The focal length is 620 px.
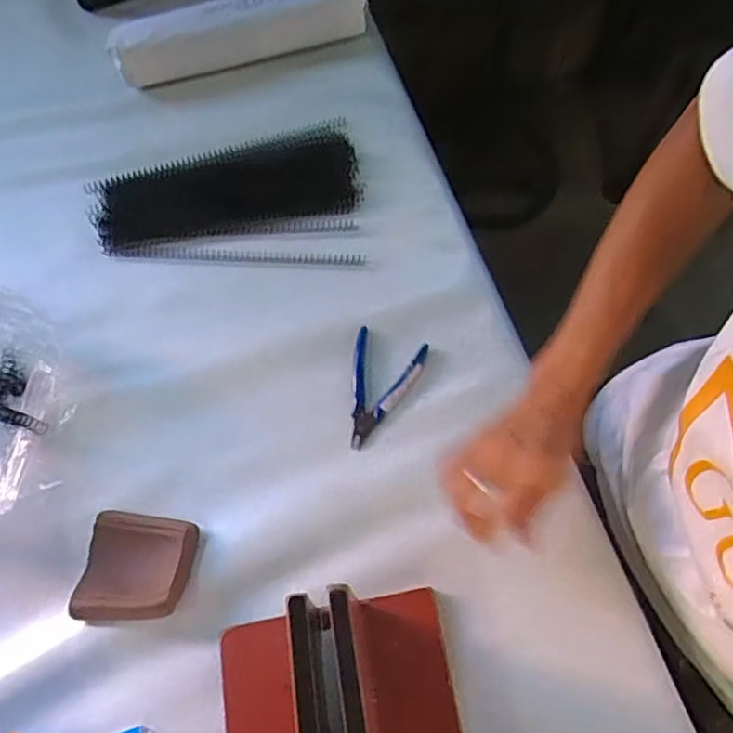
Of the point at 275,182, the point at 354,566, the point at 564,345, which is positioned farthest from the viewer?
the point at 275,182

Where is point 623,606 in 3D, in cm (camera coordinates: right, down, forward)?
(21.4, 19.9, 50.3)

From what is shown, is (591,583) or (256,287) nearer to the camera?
(591,583)

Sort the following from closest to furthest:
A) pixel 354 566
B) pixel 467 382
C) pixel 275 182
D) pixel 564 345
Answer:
pixel 564 345, pixel 354 566, pixel 467 382, pixel 275 182

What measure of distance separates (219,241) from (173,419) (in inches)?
8.16

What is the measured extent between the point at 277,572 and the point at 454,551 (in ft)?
0.508

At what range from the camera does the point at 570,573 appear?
1.691 ft

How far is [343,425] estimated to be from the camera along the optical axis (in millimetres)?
588

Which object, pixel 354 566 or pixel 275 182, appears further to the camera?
pixel 275 182

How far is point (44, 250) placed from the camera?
0.676 m

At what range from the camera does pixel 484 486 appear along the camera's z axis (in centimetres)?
45.1

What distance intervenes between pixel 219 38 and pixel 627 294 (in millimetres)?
580

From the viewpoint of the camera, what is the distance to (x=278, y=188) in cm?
70.1

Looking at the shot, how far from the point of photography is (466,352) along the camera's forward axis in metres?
0.613

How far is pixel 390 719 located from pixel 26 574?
0.337 meters

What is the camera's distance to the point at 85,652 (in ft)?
1.661

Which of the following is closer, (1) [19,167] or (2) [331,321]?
(2) [331,321]

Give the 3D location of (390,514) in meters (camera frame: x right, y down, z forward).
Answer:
(0.022, 0.132, 0.546)

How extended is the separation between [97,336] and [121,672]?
0.320m

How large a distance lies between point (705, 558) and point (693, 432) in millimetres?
69

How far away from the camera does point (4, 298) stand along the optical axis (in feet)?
1.927

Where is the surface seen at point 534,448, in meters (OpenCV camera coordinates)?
(0.126, 0.061, 0.459)

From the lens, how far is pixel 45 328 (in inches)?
23.99
